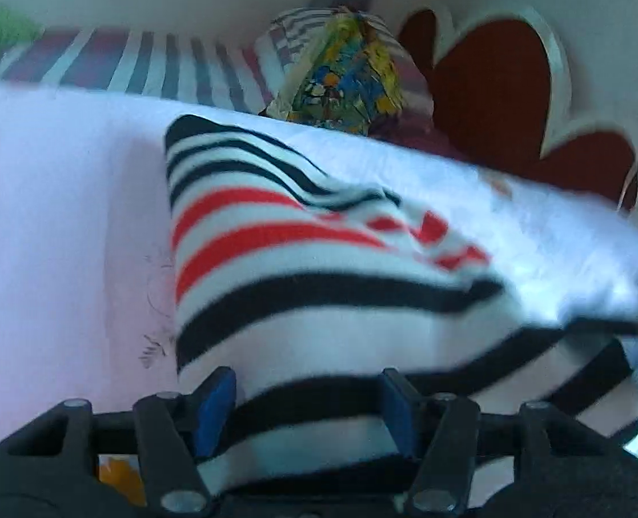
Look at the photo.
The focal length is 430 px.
How far from the camera would you say the surface at [618, 112] is?
=> 89.2 cm.
Locate a red headboard with one point. Not visible? Then just say "absent".
=> [504, 85]
The floral bedsheet located at [7, 211] to the surface at [67, 213], how far? Not visible? Then just say "absent".
=> 4.2 cm.
What's the distance to the surface at [253, 445] from the camera position?
=> 11.8 cm.
